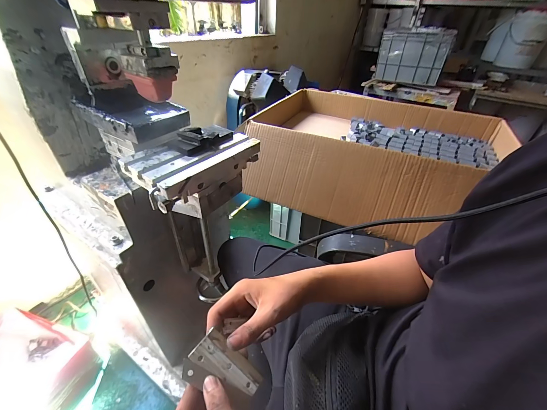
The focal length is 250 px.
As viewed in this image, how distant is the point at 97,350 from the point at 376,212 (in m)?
1.132

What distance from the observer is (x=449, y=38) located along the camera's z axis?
5.378 ft

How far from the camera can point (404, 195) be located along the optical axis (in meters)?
0.556

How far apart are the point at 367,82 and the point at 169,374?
2.301m

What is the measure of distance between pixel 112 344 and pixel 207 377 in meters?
1.001

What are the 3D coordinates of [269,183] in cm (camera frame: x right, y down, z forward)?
(-1.0, -5.9, 67.5)

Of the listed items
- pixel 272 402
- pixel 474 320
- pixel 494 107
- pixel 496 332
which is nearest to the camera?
pixel 496 332

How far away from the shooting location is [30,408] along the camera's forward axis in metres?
0.769

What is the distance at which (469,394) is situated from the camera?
0.194m

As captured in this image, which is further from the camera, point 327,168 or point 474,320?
point 327,168

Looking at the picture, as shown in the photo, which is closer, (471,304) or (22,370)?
(471,304)

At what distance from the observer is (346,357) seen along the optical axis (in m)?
0.327

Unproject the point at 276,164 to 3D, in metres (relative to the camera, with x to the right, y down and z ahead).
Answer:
(0.009, -0.107, 0.664)

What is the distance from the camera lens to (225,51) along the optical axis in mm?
1330

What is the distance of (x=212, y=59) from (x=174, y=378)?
4.628 ft

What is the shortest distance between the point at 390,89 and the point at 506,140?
1.458m

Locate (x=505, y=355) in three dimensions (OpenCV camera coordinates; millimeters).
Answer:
(166, 108, 177)

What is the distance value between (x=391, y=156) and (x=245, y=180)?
376 mm

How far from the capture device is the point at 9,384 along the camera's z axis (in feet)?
2.537

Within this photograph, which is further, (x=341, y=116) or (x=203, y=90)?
(x=203, y=90)

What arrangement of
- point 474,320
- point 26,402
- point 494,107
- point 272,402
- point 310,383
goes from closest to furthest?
point 474,320 → point 310,383 → point 272,402 → point 26,402 → point 494,107

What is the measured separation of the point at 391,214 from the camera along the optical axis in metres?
0.568

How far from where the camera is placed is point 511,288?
0.190 meters
